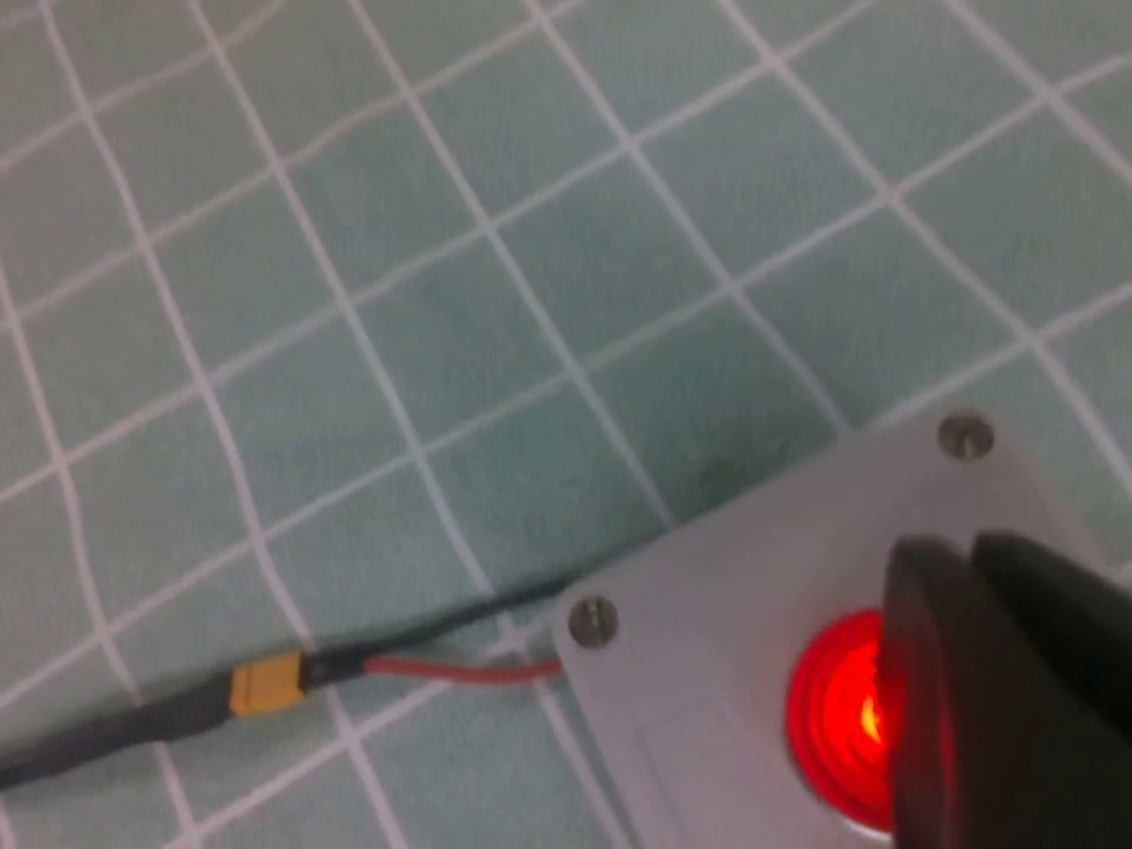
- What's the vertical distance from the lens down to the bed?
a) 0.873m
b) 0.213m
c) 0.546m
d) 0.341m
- b
